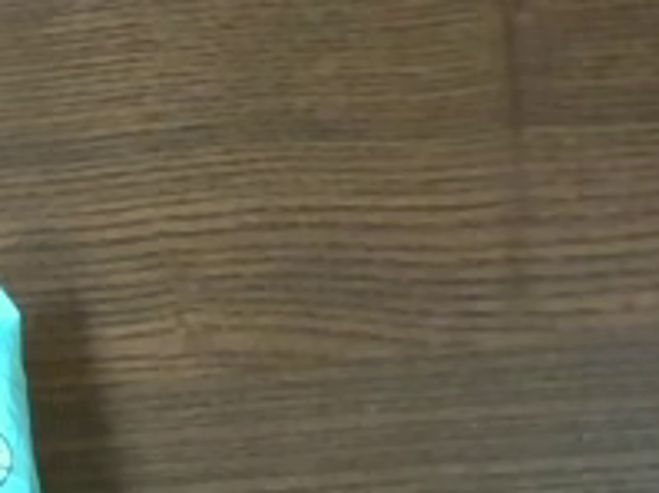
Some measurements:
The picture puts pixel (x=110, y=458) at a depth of 22.6cm.
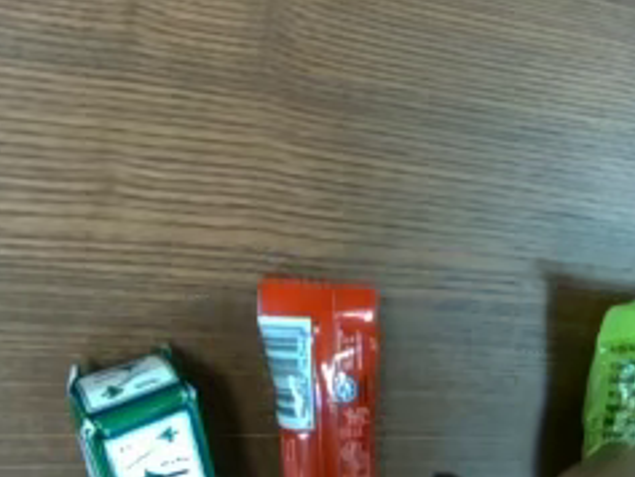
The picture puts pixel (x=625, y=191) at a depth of 28.5cm.
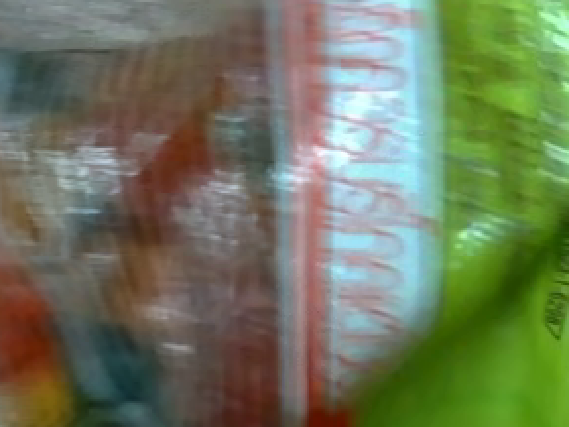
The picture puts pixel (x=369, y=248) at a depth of 8.0cm.
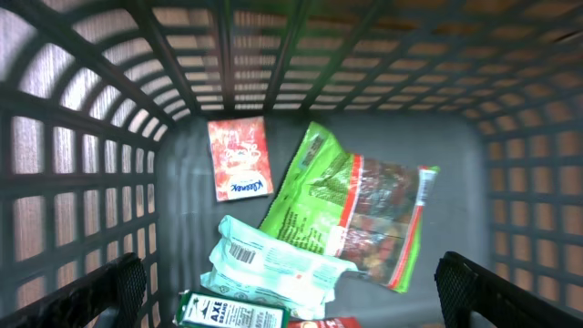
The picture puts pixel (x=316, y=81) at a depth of 22.1cm.
